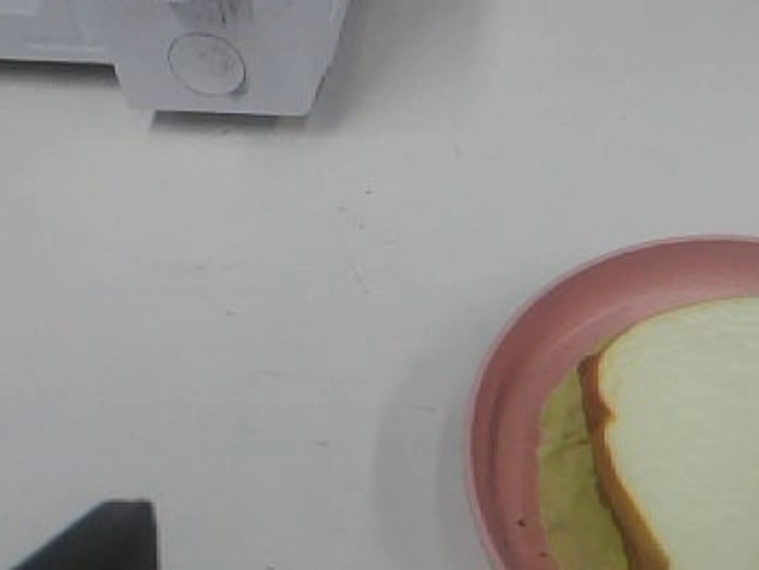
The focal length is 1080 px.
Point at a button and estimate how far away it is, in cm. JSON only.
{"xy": [212, 68], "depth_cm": 51.5}
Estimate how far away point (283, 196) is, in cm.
51.8
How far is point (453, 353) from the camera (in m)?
0.452
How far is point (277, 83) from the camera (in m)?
0.519
